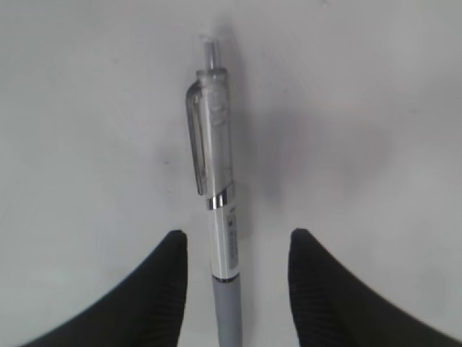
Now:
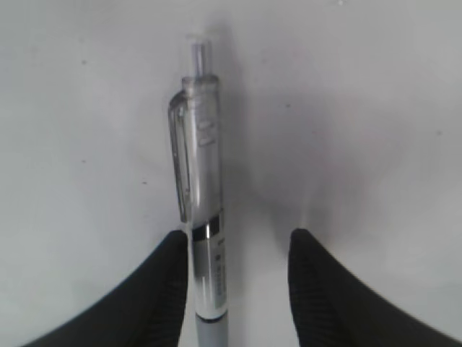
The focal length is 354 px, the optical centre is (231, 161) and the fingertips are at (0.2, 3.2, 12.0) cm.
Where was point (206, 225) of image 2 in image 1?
[220, 195]
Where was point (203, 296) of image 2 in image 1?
[218, 257]
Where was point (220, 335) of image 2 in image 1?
[234, 294]
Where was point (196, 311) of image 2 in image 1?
[212, 272]
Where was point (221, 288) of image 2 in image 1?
[234, 251]
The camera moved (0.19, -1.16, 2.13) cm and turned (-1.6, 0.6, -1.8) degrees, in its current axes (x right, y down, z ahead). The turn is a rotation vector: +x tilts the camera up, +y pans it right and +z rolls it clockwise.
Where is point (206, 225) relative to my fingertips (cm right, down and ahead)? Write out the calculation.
In image 1: (220, 195)
Lens distortion: small
Corrected for the turn = (220, 195) rotated by (1.6, -0.6, 1.8) degrees = (215, 185)
Shift in y = 185 - 225 = -40 px
Pixels from centre = 185 - 161 = 24 px
Depth = (focal length * move down - pixels from centre * move ahead) / shift = (354 * (-1.16) - 24 * 2.13) / (-40) = (-410.64 - 51.12) / (-40) = -461.76 / (-40) = 11.5 cm
Right of the camera = (x - centre x) * depth / focal length = (206 - 231) * 11.5 / 354 = -0.8 cm
Down from the camera = (y - centre y) * depth / focal length = (225 - 161) * 11.5 / 354 = 2.1 cm
From the fingertips = (right, down, depth) - fingertips = (-0.8, 2.1, 11.5) - (0.2, 3.2, 12.0) = (-1.0, -1.1, -0.5) cm
Would the fingertips close on that exact spot? maybe
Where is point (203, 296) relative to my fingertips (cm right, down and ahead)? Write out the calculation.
In image 1: (218, 257)
Lens distortion: small
Corrected for the turn = (218, 257) rotated by (1.6, -0.6, 1.8) degrees = (212, 246)
Shift in y = 246 - 296 = -50 px
Pixels from centre = 246 - 161 = 85 px
Depth = (focal length * move down - pixels from centre * move ahead) / shift = (354 * (-1.16) - 85 * 2.13) / (-50) = (-410.64 - 181.05) / (-50) = -591.69 / (-50) = 11.8 cm
Right of the camera = (x - centre x) * depth / focal length = (203 - 231) * 11.8 / 354 = -0.9 cm
Down from the camera = (y - centre y) * depth / focal length = (296 - 161) * 11.8 / 354 = 4.5 cm
From the fingertips = (right, down, depth) - fingertips = (-0.9, 4.5, 11.8) - (0.2, 3.2, 12.0) = (-1.1, 1.3, -0.2) cm
Would the fingertips close on that exact spot? maybe
